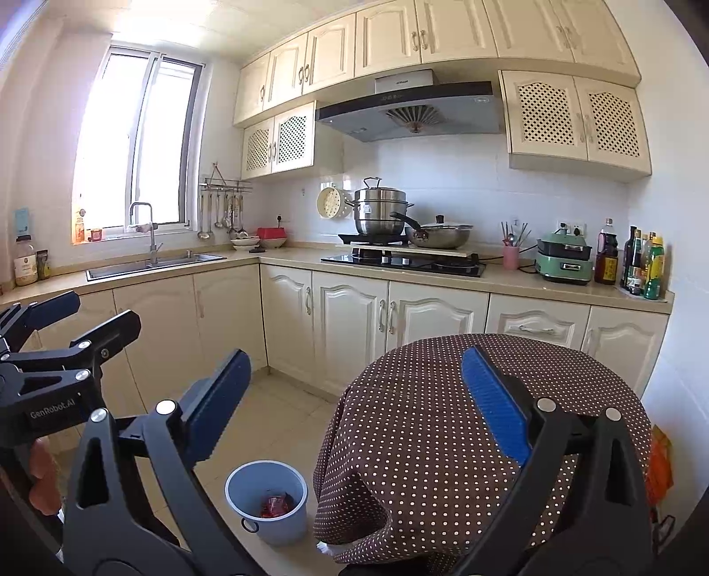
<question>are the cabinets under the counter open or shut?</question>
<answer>Shut</answer>
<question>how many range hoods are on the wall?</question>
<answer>One</answer>
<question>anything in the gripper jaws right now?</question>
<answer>No, nothing is held</answer>
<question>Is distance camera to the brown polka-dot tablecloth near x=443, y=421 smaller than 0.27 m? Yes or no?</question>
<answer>No</answer>
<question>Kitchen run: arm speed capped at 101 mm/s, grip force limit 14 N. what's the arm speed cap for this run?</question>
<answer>101 mm/s</answer>
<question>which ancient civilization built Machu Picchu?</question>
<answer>Machu Picchu was built by the Inca in the 15th century.</answer>
